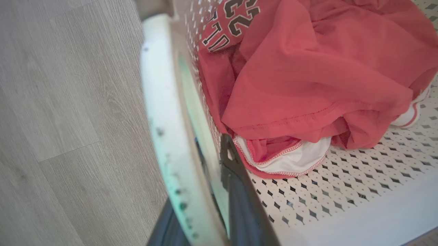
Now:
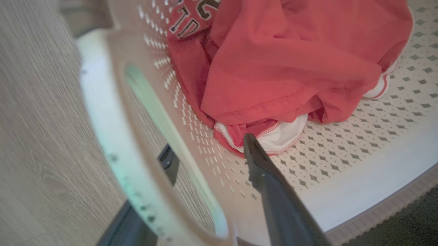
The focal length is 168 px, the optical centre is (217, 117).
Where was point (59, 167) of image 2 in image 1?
[119, 95]
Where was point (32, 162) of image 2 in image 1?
[104, 91]
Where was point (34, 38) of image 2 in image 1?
[120, 19]
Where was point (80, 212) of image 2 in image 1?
[126, 127]
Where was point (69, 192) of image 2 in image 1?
[122, 112]
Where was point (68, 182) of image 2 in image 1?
[123, 106]
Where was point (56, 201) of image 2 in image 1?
[112, 118]
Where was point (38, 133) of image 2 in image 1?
[112, 73]
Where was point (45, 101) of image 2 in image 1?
[120, 55]
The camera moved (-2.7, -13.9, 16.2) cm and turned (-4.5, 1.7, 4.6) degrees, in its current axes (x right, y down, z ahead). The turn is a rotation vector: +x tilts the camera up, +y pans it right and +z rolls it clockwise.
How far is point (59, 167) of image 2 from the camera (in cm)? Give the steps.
Same point in image 1: (119, 95)
Lens distortion: too large to triangulate
Estimated depth: about 23.5 cm
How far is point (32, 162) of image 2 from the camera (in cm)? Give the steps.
Same point in image 1: (104, 91)
Lens distortion: too large to triangulate
Estimated depth: about 22.8 cm
